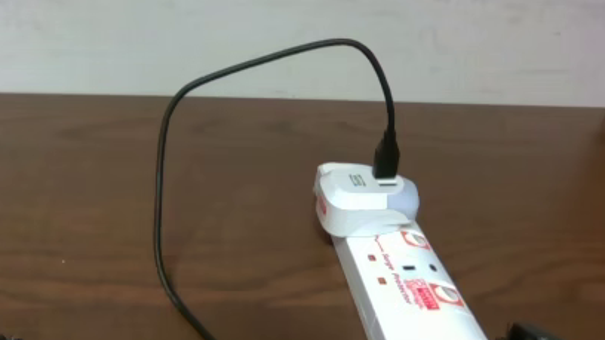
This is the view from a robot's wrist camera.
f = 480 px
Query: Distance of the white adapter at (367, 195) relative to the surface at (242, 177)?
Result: 13.6 cm
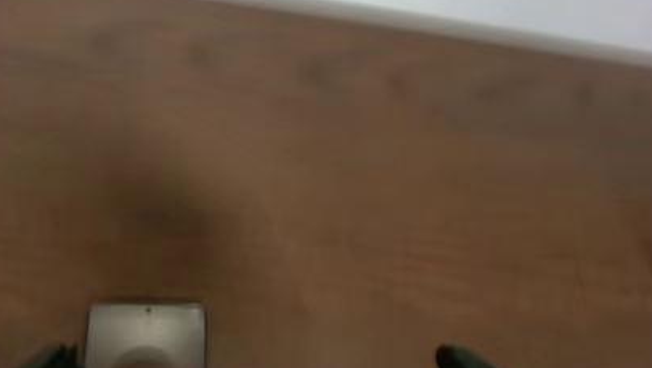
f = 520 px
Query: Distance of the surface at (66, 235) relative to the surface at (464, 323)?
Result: 30.4 cm
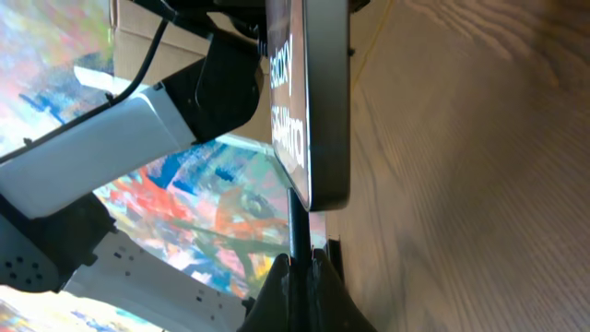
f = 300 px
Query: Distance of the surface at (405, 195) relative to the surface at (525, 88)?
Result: 17.6 cm
